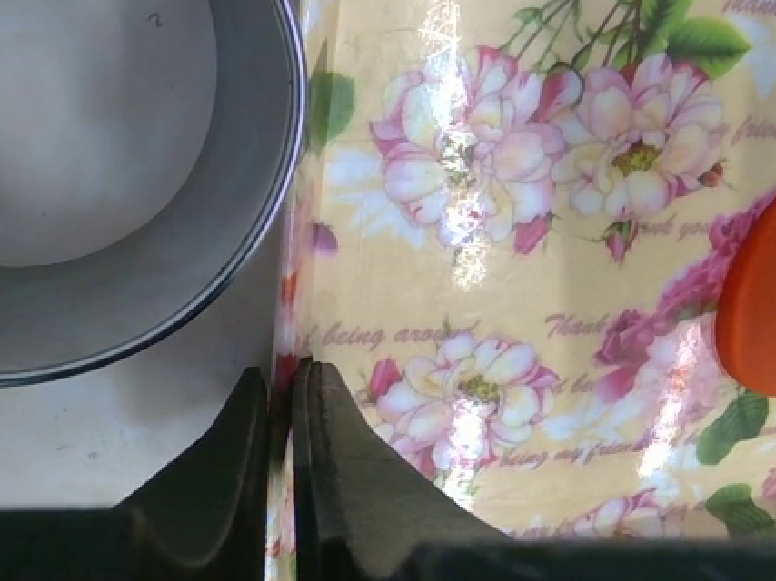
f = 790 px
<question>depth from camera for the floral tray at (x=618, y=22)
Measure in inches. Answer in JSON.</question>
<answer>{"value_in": 6}</answer>
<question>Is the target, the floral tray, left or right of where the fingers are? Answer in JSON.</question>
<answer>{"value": "right"}</answer>
